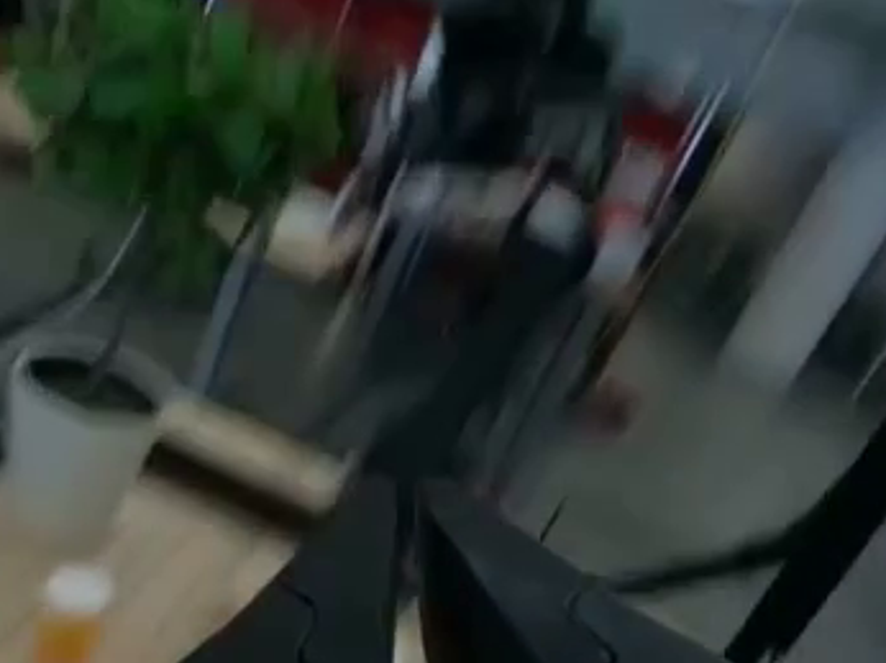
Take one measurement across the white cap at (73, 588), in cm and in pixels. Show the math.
Physical span ~ 4.5 cm
Edges: (44, 586), (111, 592)
Span in the image = sqrt((111 - 44)**2 + (592 - 586)**2) = 67 px
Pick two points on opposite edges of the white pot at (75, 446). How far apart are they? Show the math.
Physical span ~ 11.4 cm
Edges: (7, 422), (138, 466)
Span in the image = sqrt((138 - 7)**2 + (466 - 422)**2) = 138 px
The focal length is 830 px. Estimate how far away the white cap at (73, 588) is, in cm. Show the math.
Distance from the camera = focal length * physical span / span in the image = 830 * 4.5 / 67 = 55.7 cm
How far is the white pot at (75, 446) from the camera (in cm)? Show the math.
Distance from the camera = focal length * physical span / span in the image = 830 * 11.4 / 138 = 68.6 cm
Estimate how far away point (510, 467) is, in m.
2.86
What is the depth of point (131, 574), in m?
0.70
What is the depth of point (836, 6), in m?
3.71
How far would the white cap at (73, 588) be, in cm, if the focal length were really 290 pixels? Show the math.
Distance from the camera = focal length * physical span / span in the image = 290 * 4.5 / 67 = 19.5 cm
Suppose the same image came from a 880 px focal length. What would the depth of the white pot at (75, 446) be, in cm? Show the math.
Distance from the camera = focal length * physical span / span in the image = 880 * 11.4 / 138 = 72.7 cm
